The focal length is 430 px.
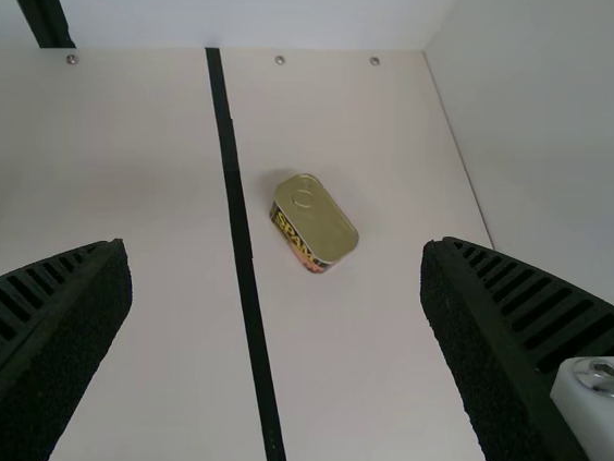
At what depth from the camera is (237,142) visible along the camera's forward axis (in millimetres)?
514

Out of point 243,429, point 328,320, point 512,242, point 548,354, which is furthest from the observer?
point 512,242

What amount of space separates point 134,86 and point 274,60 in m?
0.185

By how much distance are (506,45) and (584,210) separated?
0.212m

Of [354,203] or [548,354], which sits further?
[354,203]

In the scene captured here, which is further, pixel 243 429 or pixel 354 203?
pixel 354 203

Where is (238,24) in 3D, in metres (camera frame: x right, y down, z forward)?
(-0.086, -0.261, 0.534)

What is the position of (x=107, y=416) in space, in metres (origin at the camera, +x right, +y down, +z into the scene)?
(-0.177, 0.165, 0.378)

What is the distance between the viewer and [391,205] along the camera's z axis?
0.529 m

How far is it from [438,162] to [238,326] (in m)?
0.338

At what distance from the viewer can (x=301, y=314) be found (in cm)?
45.2

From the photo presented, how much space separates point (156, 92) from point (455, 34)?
1.313ft

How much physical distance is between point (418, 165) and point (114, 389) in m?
0.432

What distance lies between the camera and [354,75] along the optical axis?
596 mm

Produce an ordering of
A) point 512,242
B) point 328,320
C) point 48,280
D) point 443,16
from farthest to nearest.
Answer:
point 443,16, point 512,242, point 328,320, point 48,280

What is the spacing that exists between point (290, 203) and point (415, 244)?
6.67 inches

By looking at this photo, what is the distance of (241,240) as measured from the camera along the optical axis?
0.468m

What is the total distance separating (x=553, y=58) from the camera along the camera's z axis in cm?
43.3

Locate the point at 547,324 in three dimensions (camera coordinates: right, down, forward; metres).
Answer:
(0.043, 0.017, 0.077)

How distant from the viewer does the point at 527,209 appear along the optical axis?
0.487m

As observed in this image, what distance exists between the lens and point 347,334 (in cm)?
45.5

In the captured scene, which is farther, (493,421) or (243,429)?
(243,429)

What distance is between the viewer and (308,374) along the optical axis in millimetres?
430
